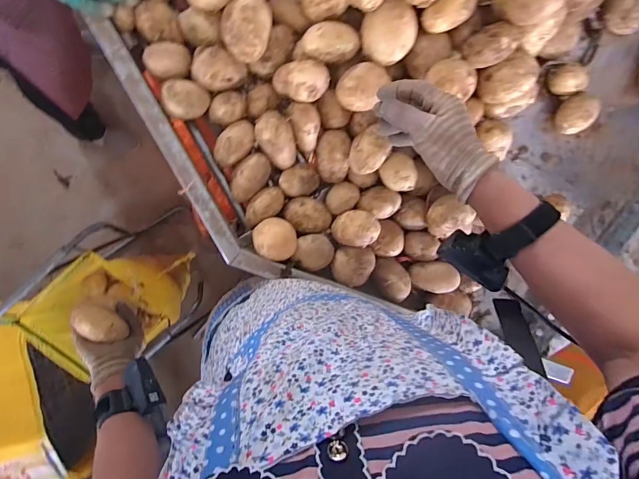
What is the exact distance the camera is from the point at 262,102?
1.758 ft

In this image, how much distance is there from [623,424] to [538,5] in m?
0.435

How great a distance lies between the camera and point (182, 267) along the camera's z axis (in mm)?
1256

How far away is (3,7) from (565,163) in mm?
1120

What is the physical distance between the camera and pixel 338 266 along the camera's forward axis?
0.567 metres

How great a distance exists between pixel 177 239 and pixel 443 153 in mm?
1188

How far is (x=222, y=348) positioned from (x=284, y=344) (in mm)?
176

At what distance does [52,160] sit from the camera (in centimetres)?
135.8

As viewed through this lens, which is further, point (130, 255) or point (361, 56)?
point (130, 255)

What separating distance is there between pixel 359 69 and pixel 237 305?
0.366 meters

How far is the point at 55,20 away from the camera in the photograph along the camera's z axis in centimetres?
78.0

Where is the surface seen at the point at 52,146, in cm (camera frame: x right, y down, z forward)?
(-106.6, -37.2, 135.1)

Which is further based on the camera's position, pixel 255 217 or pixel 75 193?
pixel 75 193

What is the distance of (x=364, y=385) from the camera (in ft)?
0.860

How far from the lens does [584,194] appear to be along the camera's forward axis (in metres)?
0.709

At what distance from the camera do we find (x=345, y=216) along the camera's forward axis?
1.757 ft

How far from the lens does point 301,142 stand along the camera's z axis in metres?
0.540

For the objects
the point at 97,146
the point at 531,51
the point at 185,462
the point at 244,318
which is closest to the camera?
the point at 185,462

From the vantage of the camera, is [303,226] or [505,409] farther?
[303,226]

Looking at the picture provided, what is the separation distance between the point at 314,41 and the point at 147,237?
3.698 ft

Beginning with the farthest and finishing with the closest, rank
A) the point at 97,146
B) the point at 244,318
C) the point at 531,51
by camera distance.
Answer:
the point at 97,146, the point at 531,51, the point at 244,318

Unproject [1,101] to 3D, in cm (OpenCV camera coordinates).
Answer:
(-126.9, -55.1, 132.7)

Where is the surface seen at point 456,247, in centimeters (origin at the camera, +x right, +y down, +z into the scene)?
(14.1, 0.9, 41.0)
